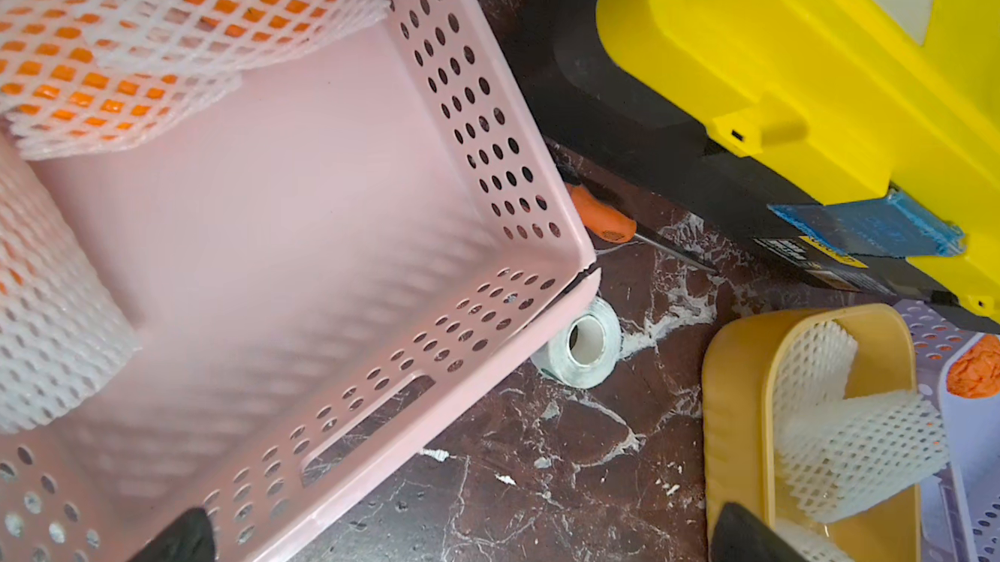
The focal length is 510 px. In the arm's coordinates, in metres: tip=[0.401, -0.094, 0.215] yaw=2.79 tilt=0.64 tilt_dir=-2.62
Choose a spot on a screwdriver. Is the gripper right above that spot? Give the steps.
Screwdriver: at (615, 228)
Spot straight below the gripper: (305, 347)
Offset right in the picture ~ 0.189 m
Offset up in the picture ~ 0.061 m
Picture right, in the arm's axes = (cos(yaw), sin(yaw)) = (cos(2.79), sin(2.79)) = (-0.939, 0.344)
Picture up, in the arm's axes = (-sin(yaw), cos(yaw)) = (-0.344, -0.939)
Move = offset right * picture right + offset up * picture up = 0.189 * (-0.939, 0.344) + 0.061 * (-0.344, -0.939) = (-0.198, 0.008) m
Target = tip + move = (0.401, -0.094) + (-0.198, 0.008) = (0.203, -0.086) m
Length of the move = sqrt((-0.198)**2 + 0.008**2) = 0.198 m
Lined up (within 0.02 m)? 0.198 >= 0.02, so no
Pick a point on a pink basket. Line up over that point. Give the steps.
Pink basket: at (340, 250)
Spot straight below the gripper: (305, 347)
Offset right in the picture ~ 0.018 m
Offset up in the picture ~ 0.048 m
Picture right, in the arm's axes = (cos(yaw), sin(yaw)) = (cos(2.79), sin(2.79)) = (-0.939, 0.344)
Picture up, in the arm's axes = (-sin(yaw), cos(yaw)) = (-0.344, -0.939)
Move = offset right * picture right + offset up * picture up = 0.018 * (-0.939, 0.344) + 0.048 * (-0.344, -0.939) = (-0.033, -0.039) m
Target = tip + move = (0.401, -0.094) + (-0.033, -0.039) = (0.368, -0.133) m
Length of the move = sqrt((-0.033)**2 + (-0.039)**2) = 0.051 m
Lined up before the move (within 0.02 m)? 0.051 >= 0.02, so no
